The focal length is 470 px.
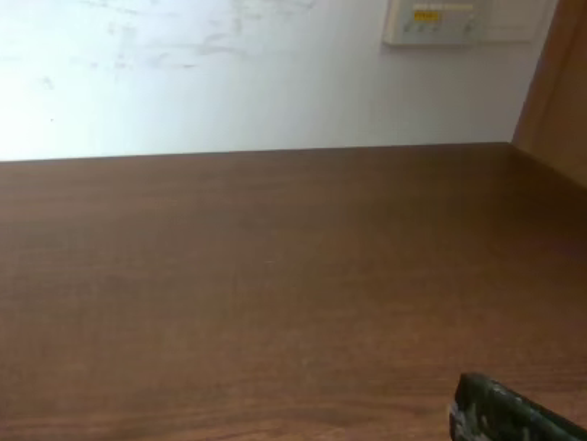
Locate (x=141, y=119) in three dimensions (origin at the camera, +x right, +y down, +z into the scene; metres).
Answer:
(-0.196, -0.130, 0.585)

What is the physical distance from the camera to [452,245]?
0.496m

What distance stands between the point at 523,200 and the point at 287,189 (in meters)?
0.283

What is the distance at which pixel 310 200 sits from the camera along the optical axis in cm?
54.7

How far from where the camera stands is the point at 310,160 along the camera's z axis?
64.8 cm

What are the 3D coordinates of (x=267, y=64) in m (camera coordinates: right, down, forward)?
(-0.035, -0.199, 0.602)

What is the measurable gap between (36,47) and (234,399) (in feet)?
1.489

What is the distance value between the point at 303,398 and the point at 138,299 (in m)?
0.152

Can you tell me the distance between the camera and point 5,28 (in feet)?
1.583

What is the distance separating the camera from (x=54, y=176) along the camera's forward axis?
1.749 feet

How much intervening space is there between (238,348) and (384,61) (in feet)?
1.531

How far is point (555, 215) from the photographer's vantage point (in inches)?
22.81

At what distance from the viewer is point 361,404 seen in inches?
12.25

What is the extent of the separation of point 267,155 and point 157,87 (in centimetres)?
17.2

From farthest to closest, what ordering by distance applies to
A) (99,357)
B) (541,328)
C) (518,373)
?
(541,328) > (518,373) > (99,357)

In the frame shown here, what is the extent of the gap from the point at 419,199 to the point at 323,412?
13.36 inches

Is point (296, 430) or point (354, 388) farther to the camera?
point (354, 388)

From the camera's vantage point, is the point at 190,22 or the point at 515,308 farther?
the point at 190,22

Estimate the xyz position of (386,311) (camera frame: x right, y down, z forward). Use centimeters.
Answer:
(7.3, 7.3, 39.4)

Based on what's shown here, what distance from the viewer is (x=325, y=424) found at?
0.294 metres

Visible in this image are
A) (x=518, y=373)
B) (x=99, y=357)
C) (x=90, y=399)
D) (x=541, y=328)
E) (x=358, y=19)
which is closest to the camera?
(x=90, y=399)

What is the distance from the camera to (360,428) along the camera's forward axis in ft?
0.966

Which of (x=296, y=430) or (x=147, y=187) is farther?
(x=147, y=187)
